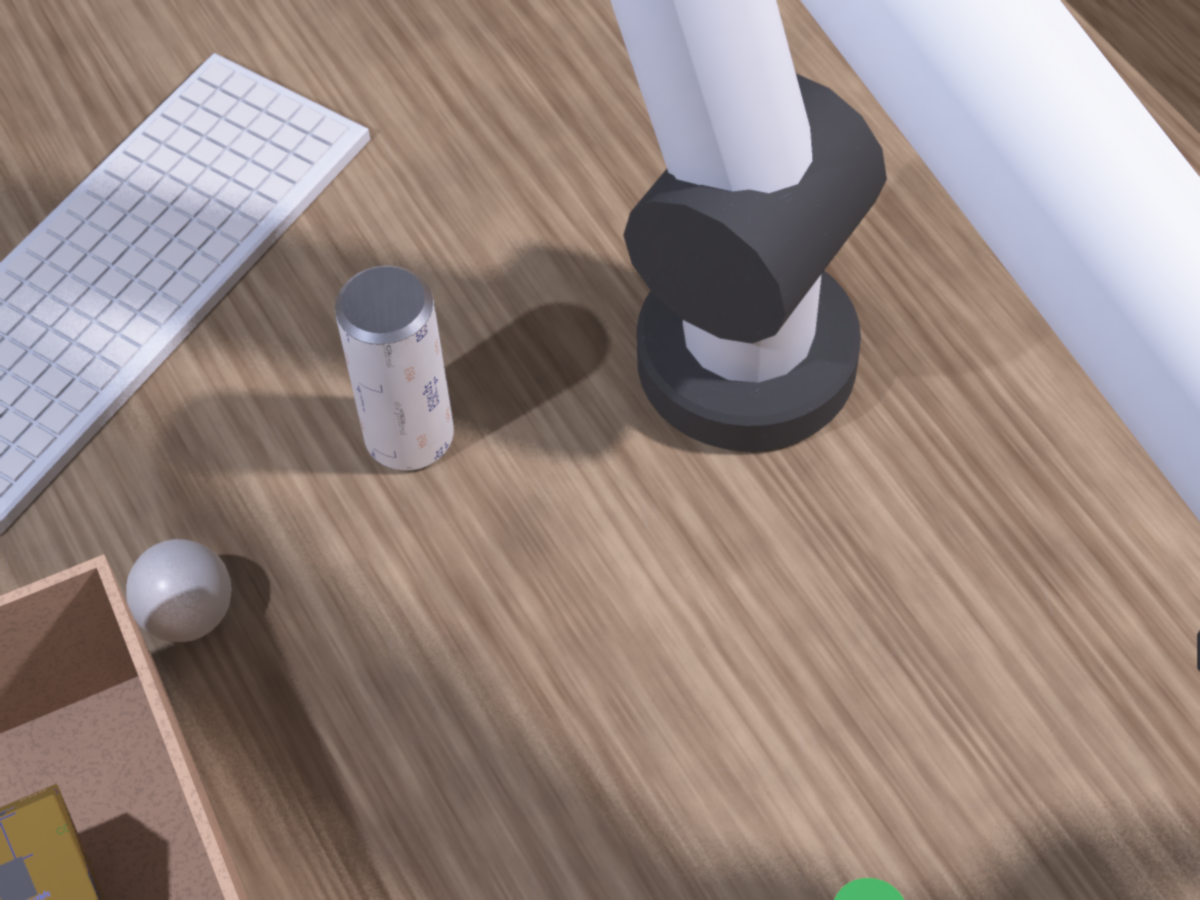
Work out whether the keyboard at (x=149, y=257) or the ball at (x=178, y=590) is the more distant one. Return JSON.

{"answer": "keyboard"}

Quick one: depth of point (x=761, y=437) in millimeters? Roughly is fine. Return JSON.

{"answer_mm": 1158}

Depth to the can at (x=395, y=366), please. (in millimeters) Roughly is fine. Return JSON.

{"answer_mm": 1082}

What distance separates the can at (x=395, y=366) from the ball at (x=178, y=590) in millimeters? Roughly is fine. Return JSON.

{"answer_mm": 167}

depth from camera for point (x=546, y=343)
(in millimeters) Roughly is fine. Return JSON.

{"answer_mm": 1222}

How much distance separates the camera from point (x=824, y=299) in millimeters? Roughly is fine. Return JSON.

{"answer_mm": 1191}

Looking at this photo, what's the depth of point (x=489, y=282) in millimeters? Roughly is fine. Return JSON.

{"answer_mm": 1249}

